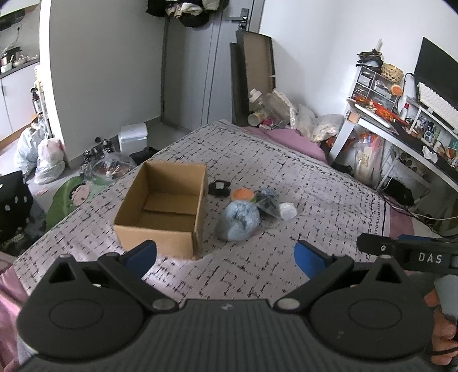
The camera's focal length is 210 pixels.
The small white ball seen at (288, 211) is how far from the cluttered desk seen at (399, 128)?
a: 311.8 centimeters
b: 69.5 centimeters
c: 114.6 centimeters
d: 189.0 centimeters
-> b
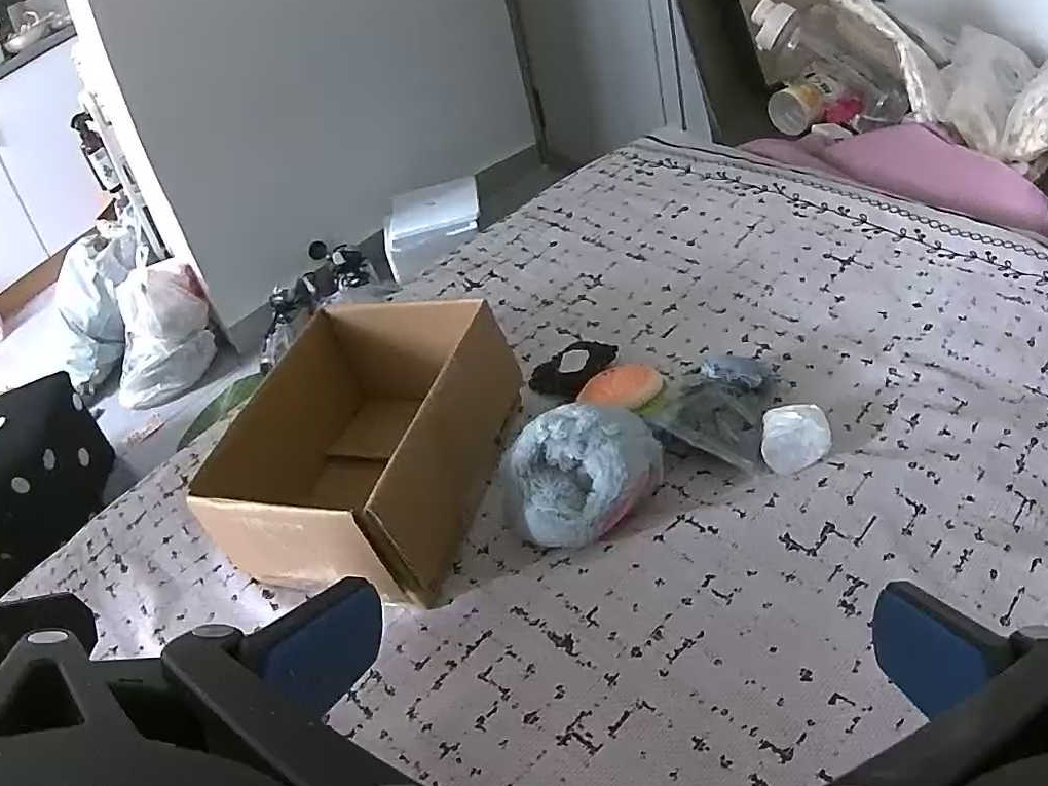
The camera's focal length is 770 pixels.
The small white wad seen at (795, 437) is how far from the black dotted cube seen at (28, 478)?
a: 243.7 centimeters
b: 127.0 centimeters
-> b
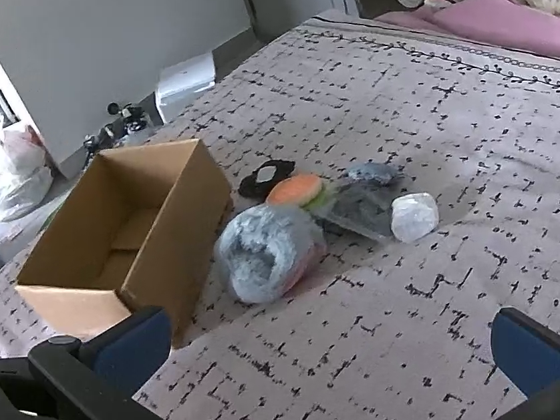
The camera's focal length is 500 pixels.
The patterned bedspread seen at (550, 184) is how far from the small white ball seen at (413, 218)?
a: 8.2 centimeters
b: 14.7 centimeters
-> b
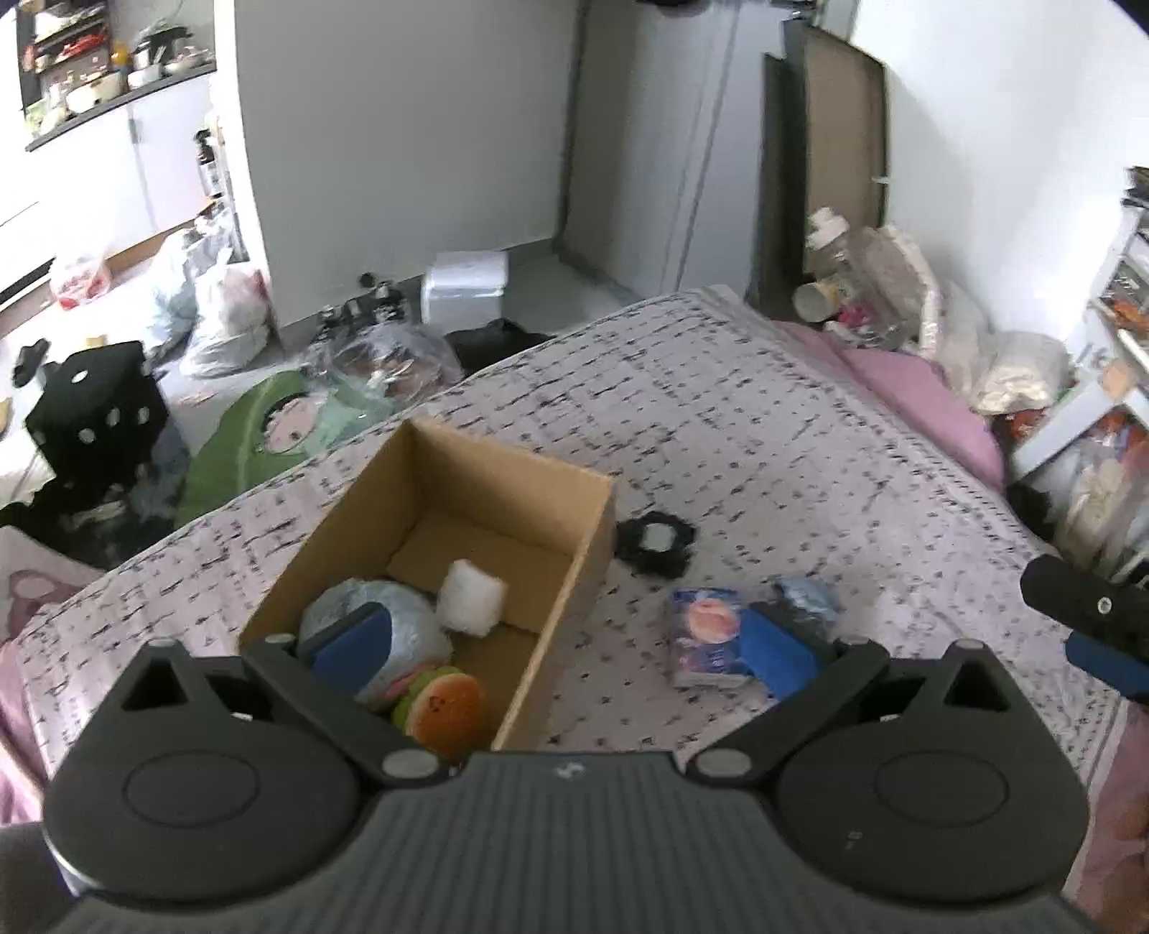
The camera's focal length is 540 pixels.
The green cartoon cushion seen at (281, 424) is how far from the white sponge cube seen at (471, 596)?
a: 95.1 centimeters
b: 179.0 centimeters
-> a
